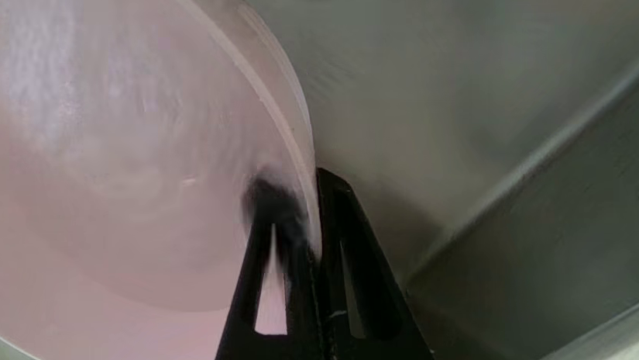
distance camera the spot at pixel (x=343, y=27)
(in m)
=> approximately 0.457 metres
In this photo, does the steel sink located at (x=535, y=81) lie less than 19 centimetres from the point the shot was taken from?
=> no
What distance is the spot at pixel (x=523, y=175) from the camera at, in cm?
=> approximately 45.0 centimetres
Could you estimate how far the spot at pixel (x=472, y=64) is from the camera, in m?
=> approximately 0.437 metres
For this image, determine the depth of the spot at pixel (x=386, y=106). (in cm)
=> approximately 46.7 centimetres
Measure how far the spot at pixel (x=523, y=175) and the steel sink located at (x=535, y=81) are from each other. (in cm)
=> approximately 7.9 centimetres
